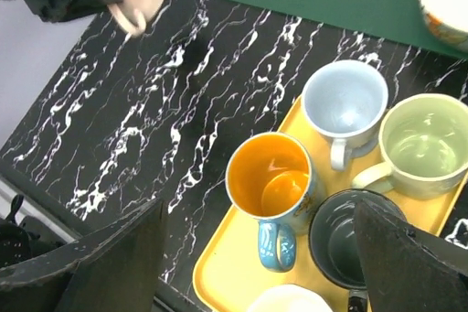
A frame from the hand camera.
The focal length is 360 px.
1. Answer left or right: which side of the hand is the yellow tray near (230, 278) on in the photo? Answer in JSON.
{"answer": "left"}
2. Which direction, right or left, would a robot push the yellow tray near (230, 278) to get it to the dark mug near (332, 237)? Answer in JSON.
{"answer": "right"}
